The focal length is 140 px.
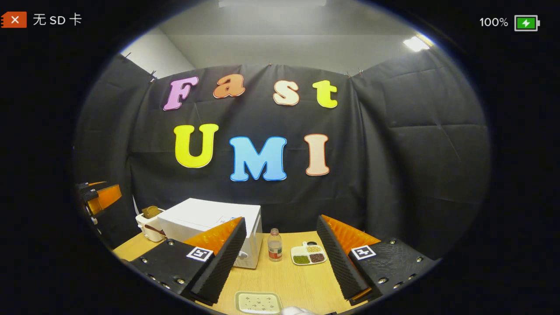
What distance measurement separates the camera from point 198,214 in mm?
459

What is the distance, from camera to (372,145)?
0.748 metres

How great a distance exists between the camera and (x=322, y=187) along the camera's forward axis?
86.1cm

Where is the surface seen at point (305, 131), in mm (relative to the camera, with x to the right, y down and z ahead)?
(156, -211, 867)

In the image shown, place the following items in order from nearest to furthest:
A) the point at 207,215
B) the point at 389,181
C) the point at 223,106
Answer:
the point at 207,215 < the point at 389,181 < the point at 223,106

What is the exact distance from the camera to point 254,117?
32.23 inches

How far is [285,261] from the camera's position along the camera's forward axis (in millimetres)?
445

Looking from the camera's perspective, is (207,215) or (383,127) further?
(383,127)

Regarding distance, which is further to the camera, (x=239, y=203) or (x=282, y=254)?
(x=239, y=203)

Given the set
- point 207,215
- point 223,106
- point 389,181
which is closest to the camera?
point 207,215

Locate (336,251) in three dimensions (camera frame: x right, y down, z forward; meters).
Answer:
(0.042, 0.078, 0.078)

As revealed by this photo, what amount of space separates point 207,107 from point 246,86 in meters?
0.306

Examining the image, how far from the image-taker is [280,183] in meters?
0.837

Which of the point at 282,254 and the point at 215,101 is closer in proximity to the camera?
the point at 282,254

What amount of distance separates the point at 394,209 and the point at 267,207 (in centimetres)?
77.6

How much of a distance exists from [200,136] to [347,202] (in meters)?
1.093

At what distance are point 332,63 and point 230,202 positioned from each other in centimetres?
155.3

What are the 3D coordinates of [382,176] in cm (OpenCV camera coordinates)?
(59.9, 10.7, 66.6)

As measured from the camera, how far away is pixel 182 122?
0.726 m

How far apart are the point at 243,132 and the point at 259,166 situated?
0.810 ft

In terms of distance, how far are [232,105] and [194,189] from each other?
65.0 cm

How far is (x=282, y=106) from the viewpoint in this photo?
84.9 centimetres

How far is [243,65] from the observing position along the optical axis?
0.805 metres
